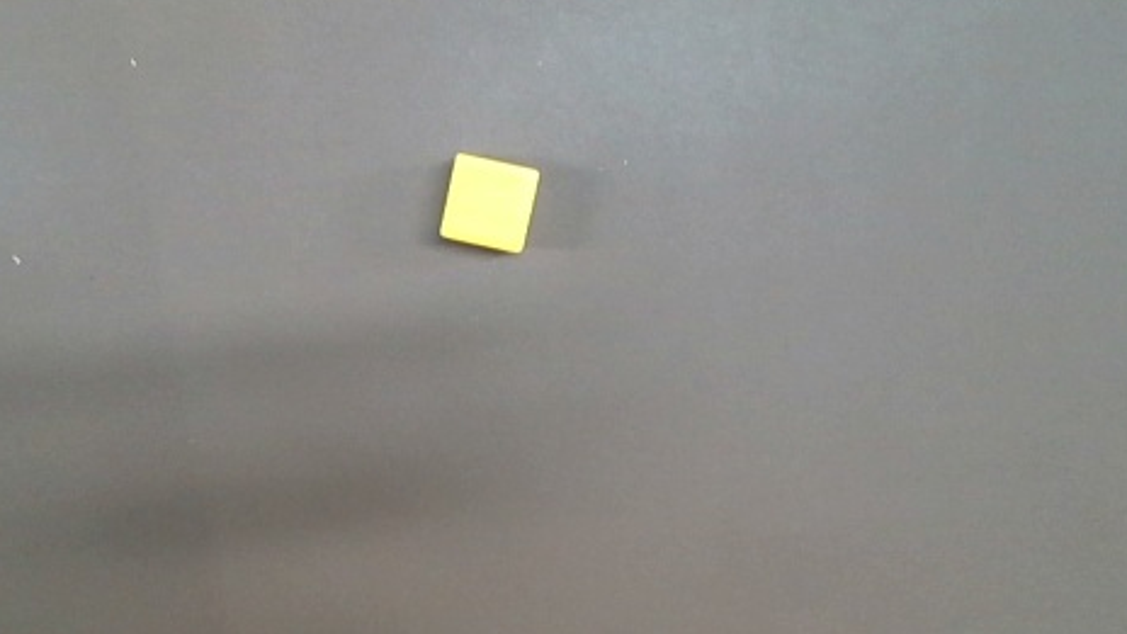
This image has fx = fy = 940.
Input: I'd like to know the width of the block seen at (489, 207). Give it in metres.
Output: Looks like 0.050m.
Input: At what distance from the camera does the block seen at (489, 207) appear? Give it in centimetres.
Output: Roughly 55.6cm.
